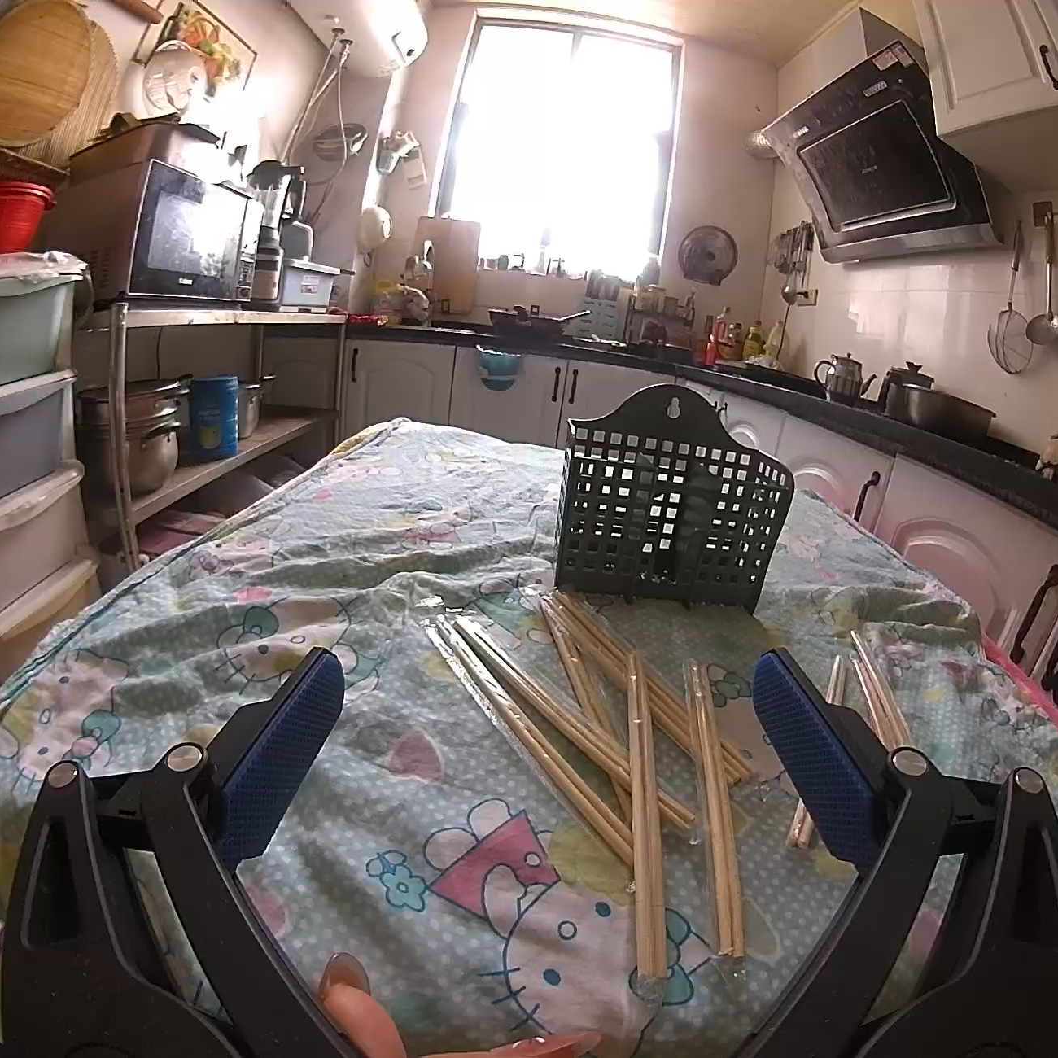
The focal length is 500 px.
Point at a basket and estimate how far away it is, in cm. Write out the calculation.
Location: (669, 509)
Edges: (666, 598), (687, 389)
Span in pixels = sqrt((687 - 666)**2 + (598 - 389)**2) = 210 px
Physical span ~ 17.5 cm
Depth = focal length * physical span / span in pixels = 500 * 17.5 / 210 = 41.7 cm
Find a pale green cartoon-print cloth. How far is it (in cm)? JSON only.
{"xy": [421, 850], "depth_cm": 15.9}
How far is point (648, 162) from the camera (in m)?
2.053
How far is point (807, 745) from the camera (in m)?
0.080
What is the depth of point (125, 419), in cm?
66.5
